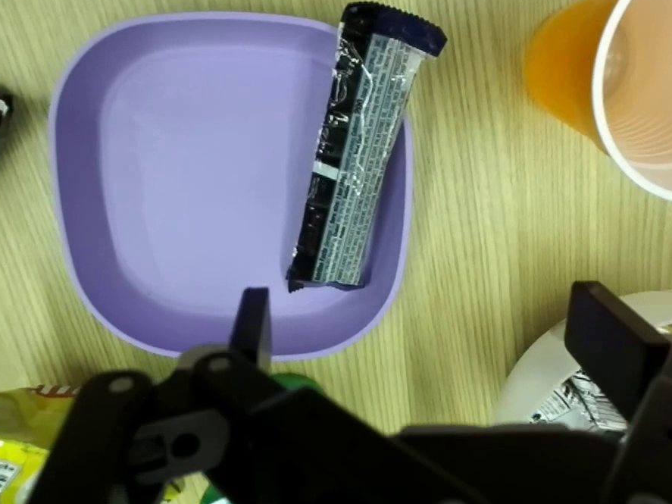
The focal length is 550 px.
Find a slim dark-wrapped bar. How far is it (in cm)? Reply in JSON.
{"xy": [389, 39], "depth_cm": 24.0}
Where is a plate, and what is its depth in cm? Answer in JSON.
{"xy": [194, 89], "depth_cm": 29.5}
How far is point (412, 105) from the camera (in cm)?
29.9
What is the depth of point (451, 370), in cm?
35.2
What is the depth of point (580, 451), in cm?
8.7
